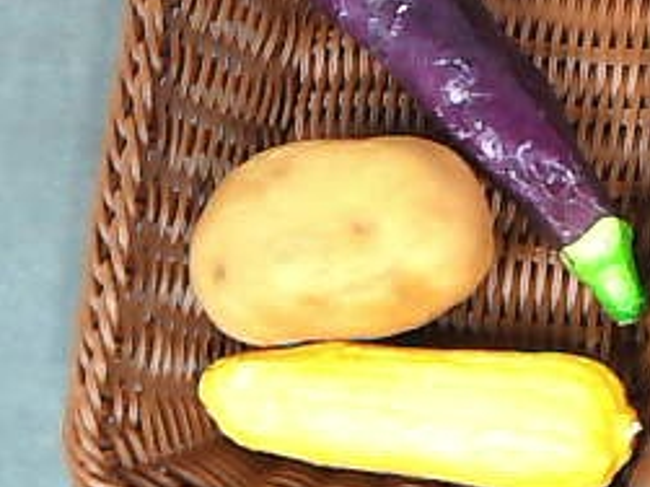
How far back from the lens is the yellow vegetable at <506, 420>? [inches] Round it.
That's 13 inches.
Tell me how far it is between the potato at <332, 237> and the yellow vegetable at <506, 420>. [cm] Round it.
Looks like 7 centimeters.
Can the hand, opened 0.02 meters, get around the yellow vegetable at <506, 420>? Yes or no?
no
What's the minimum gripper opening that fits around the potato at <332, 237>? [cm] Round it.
About 6 centimeters, judging by the image.
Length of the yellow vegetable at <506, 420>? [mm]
About 134 millimeters, I think.
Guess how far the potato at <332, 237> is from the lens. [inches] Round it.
13 inches from the camera.
